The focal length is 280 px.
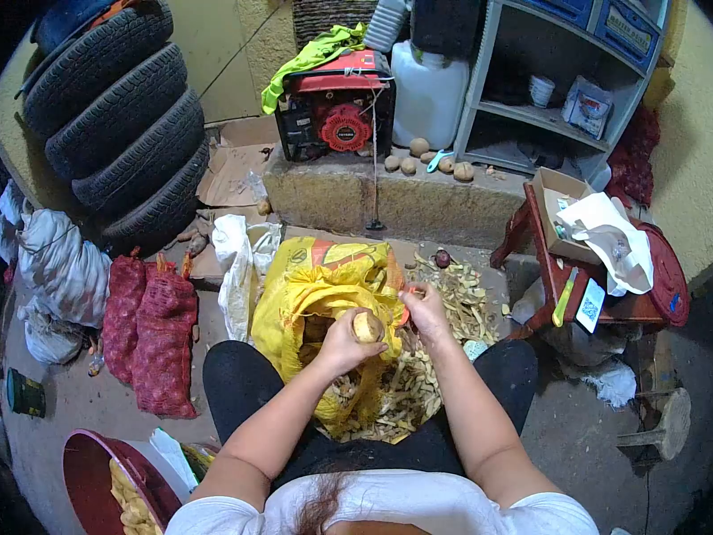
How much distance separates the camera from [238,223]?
0.77m

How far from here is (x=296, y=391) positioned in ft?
1.11

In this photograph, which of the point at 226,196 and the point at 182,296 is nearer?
the point at 182,296

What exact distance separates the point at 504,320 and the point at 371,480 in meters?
0.87

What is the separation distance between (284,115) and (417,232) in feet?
2.16

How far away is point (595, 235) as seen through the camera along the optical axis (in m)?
0.50

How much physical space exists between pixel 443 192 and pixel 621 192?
853 mm

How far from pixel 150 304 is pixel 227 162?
2.519 ft

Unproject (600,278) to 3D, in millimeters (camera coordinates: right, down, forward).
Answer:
(650, 26, 515)

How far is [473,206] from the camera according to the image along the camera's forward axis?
88.1 cm

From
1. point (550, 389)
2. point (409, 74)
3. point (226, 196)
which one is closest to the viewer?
point (409, 74)

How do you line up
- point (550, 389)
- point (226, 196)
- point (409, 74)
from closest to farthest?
point (409, 74) → point (550, 389) → point (226, 196)

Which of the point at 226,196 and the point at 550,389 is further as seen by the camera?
the point at 226,196

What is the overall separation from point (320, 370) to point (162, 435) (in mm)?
565

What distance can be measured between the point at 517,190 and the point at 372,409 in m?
0.84

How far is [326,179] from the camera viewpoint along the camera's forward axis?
0.89 metres

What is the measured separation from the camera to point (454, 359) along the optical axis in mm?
355

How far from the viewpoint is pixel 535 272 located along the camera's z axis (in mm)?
1016

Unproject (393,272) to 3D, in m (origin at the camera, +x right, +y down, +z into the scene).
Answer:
(0.111, 0.014, 0.821)

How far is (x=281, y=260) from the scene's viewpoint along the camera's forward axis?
2.913 ft

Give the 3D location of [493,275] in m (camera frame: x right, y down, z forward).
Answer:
(0.548, 0.031, 1.004)

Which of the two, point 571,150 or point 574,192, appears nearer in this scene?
point 574,192

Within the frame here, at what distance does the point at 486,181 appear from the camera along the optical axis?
0.82 metres
